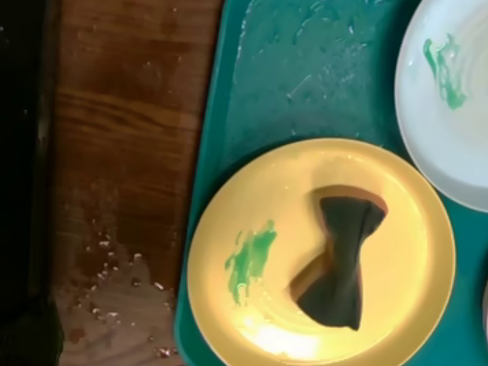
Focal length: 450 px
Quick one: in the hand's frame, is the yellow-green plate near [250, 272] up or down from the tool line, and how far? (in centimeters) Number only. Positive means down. +13.9
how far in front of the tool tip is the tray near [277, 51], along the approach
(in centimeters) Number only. 23.0
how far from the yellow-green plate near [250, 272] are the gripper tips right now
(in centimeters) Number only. 22.9
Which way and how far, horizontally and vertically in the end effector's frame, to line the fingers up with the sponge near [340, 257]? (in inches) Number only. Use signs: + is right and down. +1.6, +4.6
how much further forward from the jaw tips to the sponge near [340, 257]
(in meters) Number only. 0.170
